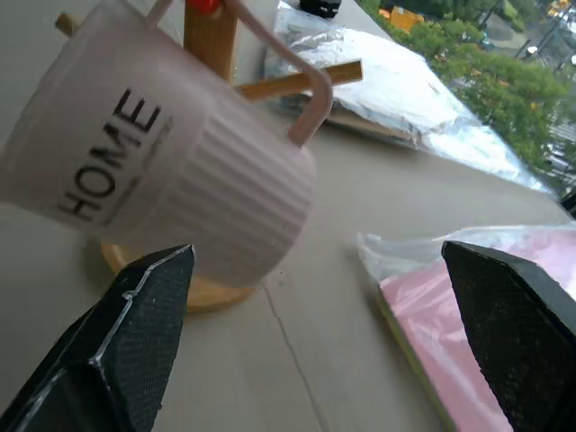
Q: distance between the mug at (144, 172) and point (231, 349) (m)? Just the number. 0.131
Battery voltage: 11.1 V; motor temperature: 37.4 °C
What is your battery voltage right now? 11.1 V
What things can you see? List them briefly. Mug, wooden stand, foil-covered item, pink item in clear plastic, gripper fingers, trees
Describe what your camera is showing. A pale pink mug hangs tilted on a wooden stand on a grey surface, with a pink item in clear plastic and something silvery and foil-like nearby, and green trees beyond.
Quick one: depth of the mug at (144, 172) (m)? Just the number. 0.120
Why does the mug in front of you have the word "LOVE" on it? The mug actually says "HOME", not "LOVE".
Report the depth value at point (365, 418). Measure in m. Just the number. 0.202
